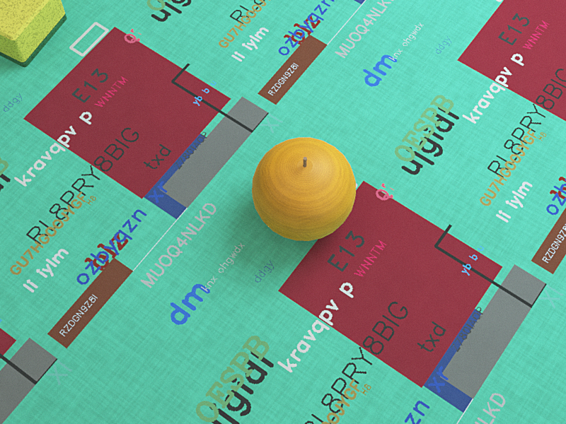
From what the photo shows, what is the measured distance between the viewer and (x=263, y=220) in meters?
0.652

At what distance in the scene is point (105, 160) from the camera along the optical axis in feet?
2.326

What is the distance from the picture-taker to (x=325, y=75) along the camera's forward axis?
0.744 meters

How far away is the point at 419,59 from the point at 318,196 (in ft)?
0.627

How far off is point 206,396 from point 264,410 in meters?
0.041

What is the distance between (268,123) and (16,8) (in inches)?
8.58

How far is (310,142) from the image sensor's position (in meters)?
0.643

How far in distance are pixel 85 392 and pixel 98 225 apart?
0.415 ft

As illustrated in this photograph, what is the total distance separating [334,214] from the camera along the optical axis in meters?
0.634

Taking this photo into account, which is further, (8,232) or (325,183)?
(8,232)

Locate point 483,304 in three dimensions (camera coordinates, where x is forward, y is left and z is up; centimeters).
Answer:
(65.7, -14.3, -6.6)

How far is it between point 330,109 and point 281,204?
0.433 ft

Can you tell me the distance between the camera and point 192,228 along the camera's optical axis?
0.683m

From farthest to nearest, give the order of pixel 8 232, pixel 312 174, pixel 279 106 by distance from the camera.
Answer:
pixel 279 106, pixel 8 232, pixel 312 174

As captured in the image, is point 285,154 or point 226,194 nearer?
point 285,154

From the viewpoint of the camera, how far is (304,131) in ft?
2.364

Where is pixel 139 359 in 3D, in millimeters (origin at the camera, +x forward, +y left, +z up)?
(639, 99, -102)

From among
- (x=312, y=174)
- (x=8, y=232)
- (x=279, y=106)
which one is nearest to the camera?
(x=312, y=174)

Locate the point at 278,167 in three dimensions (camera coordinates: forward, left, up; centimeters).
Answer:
(63.2, 0.3, 3.1)

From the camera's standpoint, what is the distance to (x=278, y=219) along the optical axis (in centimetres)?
63.5

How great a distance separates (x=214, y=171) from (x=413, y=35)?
205 millimetres

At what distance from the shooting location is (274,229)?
0.649m
